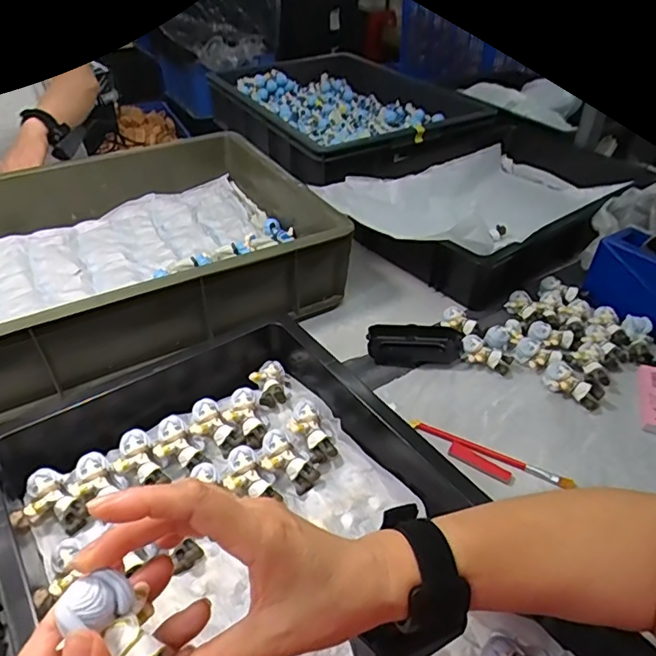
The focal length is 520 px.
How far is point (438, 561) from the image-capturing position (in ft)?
0.932

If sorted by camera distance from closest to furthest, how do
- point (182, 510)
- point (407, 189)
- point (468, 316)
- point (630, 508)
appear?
point (182, 510), point (630, 508), point (468, 316), point (407, 189)

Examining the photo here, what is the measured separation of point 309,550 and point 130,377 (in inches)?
11.90

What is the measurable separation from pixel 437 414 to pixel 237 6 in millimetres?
1759

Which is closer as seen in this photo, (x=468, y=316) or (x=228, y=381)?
(x=228, y=381)

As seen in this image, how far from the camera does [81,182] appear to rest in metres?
0.794

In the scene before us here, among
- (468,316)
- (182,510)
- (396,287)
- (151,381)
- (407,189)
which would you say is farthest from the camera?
(407,189)

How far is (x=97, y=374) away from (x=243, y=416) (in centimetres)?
19.8

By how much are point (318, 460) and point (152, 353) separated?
25.2cm

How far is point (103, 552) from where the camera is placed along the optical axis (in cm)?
23.0

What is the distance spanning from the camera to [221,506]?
23.6 centimetres

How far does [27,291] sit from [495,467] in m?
0.605

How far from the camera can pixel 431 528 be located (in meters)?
0.302

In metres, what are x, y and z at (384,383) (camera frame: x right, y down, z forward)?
(0.066, 0.064, 0.603)

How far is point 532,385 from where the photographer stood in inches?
22.22

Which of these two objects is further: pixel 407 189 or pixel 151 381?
pixel 407 189

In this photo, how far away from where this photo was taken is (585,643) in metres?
0.334

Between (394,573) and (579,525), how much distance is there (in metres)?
0.114

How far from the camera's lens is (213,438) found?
1.624 ft

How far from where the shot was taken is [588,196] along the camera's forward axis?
0.641m

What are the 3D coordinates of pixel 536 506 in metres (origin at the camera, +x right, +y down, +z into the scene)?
(0.125, 0.107, 0.310)

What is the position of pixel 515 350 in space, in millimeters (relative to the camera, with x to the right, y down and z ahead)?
(214, 25, 592)

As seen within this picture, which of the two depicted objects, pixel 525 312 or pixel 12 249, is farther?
pixel 12 249
